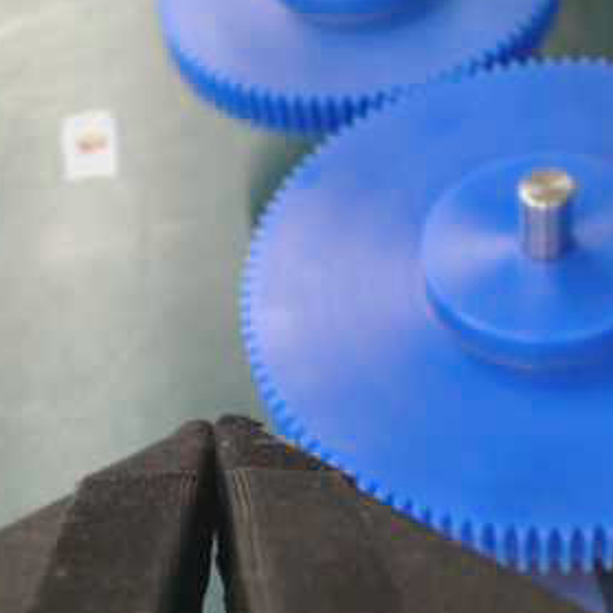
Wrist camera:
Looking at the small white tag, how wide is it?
around 2 cm
